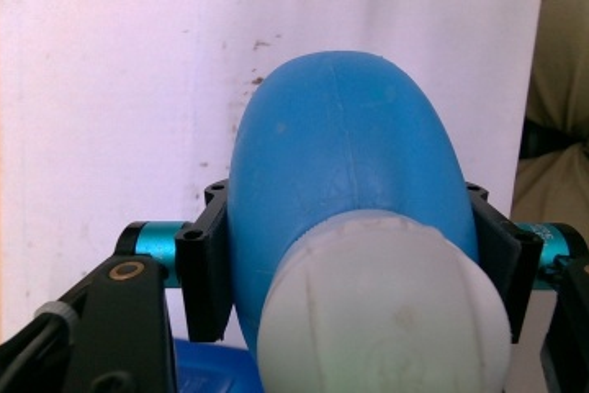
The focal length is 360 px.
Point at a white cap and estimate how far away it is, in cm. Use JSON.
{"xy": [383, 321], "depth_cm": 5.5}
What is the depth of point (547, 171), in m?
0.46
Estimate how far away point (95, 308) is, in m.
0.06
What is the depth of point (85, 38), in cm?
33.6
